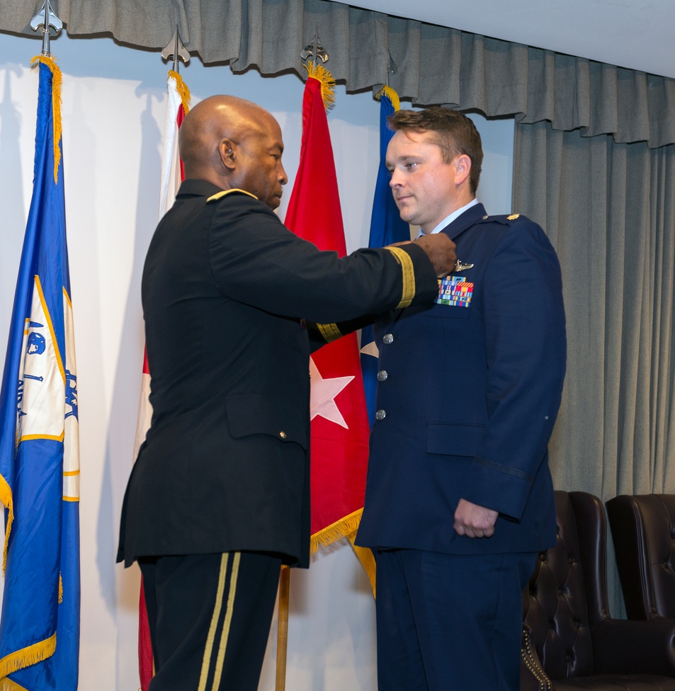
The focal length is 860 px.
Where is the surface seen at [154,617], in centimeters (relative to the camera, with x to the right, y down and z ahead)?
(-38, 56, 179)

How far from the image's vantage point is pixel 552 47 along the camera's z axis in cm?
371

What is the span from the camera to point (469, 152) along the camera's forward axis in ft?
7.33

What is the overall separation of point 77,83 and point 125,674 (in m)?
2.17

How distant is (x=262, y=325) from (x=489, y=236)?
653mm

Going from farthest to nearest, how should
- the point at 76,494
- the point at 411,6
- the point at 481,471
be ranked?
1. the point at 411,6
2. the point at 76,494
3. the point at 481,471

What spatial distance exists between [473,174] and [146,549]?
4.12ft

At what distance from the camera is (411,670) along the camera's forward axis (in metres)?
2.04

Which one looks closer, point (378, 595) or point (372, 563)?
point (378, 595)

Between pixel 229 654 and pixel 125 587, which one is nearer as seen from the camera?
pixel 229 654

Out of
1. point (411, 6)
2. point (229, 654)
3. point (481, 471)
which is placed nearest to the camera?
point (229, 654)

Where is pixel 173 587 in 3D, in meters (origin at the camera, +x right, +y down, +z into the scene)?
(-0.30, 0.45, 1.60)

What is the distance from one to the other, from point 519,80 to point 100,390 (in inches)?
84.4

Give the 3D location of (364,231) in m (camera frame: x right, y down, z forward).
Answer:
(0.11, -0.48, 3.64)

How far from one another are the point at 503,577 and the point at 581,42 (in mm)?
2544

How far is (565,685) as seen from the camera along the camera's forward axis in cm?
289

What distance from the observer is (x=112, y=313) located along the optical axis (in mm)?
3191

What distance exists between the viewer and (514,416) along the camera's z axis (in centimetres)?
186

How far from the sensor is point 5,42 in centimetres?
307

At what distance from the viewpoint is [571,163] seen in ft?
12.8

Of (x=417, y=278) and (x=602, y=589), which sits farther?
(x=602, y=589)

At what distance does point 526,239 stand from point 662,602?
6.86 ft

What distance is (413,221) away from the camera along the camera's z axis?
2273 mm
